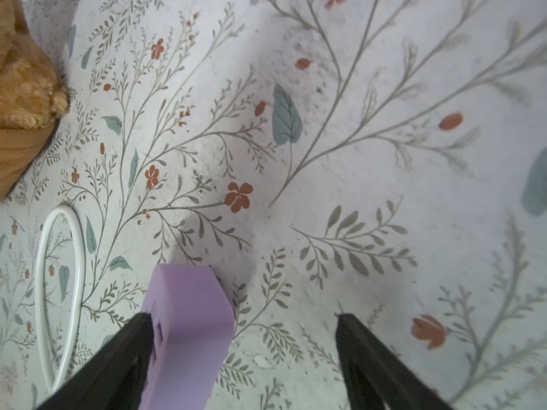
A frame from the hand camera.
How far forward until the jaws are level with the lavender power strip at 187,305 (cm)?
1.4 cm
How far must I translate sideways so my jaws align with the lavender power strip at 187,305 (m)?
0.027 m to the left
